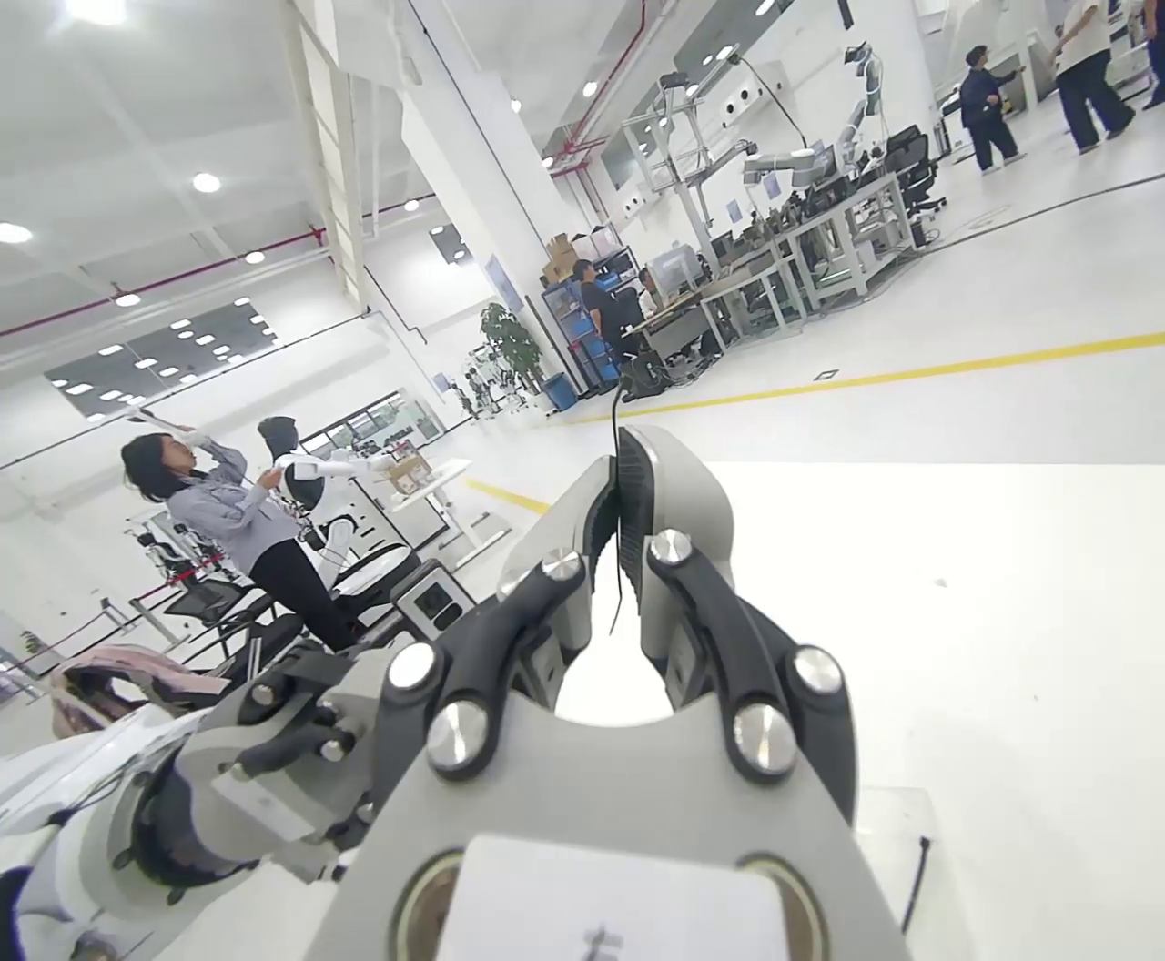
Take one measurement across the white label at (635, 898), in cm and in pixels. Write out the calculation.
Physical size: about 3.6 cm
Opposite edges: (453, 898), (779, 898)
Size in the image = 779 - 453 = 326 px
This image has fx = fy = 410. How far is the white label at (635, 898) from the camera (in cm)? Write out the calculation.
Distance from the camera = focal length * physical size / size in the image = 410 * 3.6 / 326 = 4.5 cm
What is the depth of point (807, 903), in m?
0.046
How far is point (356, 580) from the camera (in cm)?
262.9
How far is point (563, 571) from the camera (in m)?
0.083
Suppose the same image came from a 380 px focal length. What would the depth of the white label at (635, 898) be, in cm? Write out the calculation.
Distance from the camera = focal length * physical size / size in the image = 380 * 3.6 / 326 = 4.2 cm
